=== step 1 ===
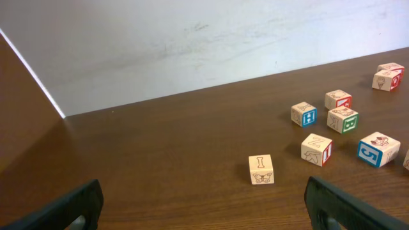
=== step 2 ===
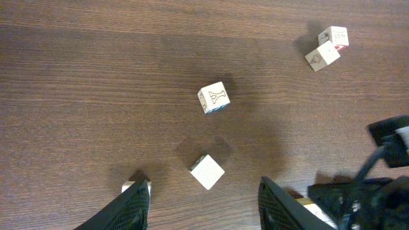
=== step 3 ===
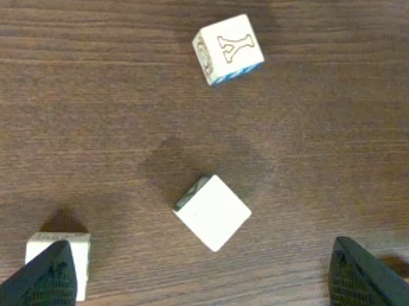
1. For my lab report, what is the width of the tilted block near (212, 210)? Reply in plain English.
Approximately 3.4 cm.
